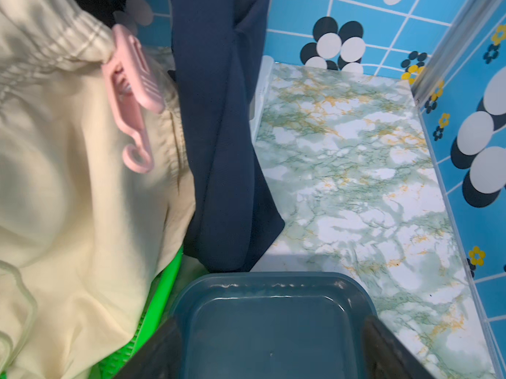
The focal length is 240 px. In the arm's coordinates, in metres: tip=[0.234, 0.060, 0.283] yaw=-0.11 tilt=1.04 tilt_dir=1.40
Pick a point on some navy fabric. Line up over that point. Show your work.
Navy fabric: pixel (218, 5)
Going straight down, the gripper lands at: (244, 350)
Gap right in the picture ≈ -0.029 m
Gap up in the picture ≈ 0.127 m
Picture right, in the arm's axes = (cos(yaw), sin(yaw)) = (cos(-0.11), sin(-0.11)) = (0.994, -0.110)
Picture up, in the arm's axes = (-sin(yaw), cos(yaw)) = (0.110, 0.994)
Move = gap right × picture right + gap up × picture up = -0.029 × (0.994, -0.110) + 0.127 × (0.110, 0.994) = (-0.015, 0.129) m
Target = tip + move = (0.234, 0.060) + (-0.015, 0.129) = (0.219, 0.189) m
Distance to move = √((-0.015)² + 0.129²) = 0.130 m
Lined up before moving (within 0.02 m)? 0.130 ≥ 0.02, so no
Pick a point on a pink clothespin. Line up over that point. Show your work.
Pink clothespin: pixel (130, 82)
Going straight down, the gripper lands at: (244, 350)
Gap right in the picture ≈ -0.070 m
Gap up in the picture ≈ 0.098 m
Picture right, in the arm's axes = (cos(yaw), sin(yaw)) = (cos(-0.11), sin(-0.11)) = (0.994, -0.110)
Picture up, in the arm's axes = (-sin(yaw), cos(yaw)) = (0.110, 0.994)
Move = gap right × picture right + gap up × picture up = -0.070 × (0.994, -0.110) + 0.098 × (0.110, 0.994) = (-0.059, 0.105) m
Target = tip + move = (0.234, 0.060) + (-0.059, 0.105) = (0.175, 0.165) m
Distance to move = √((-0.059)² + 0.105²) = 0.120 m
Lined up before moving (within 0.02 m)? 0.120 ≥ 0.02, so no
